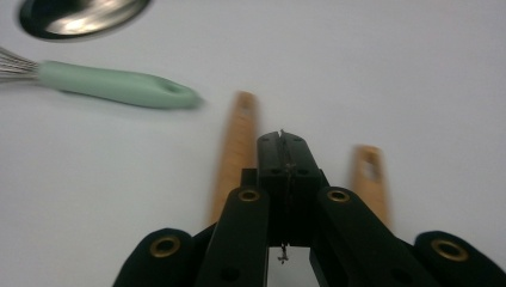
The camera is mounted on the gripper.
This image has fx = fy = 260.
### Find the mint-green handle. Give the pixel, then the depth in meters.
<119, 86>, 0.196 meters

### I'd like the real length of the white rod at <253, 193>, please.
I can't answer that: there isn't a white rod in the photo.

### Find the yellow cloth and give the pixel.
I can't answer that: there isn't a yellow cloth in the photo.

